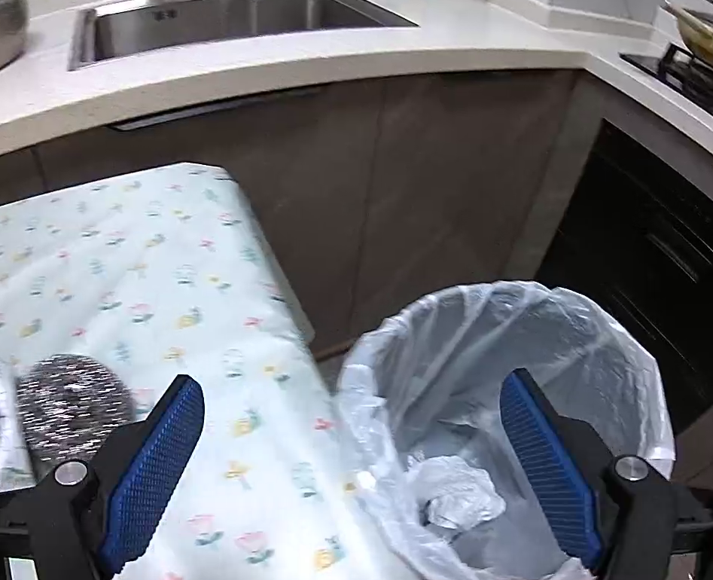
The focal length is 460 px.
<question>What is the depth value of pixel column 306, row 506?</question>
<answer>Maybe 25.0 centimeters.</answer>
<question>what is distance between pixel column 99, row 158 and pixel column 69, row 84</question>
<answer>About 10.7 centimeters.</answer>
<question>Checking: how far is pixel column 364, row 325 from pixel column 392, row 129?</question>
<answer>53.1 centimeters or so.</answer>
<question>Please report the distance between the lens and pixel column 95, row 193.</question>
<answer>Maybe 42.2 centimeters.</answer>
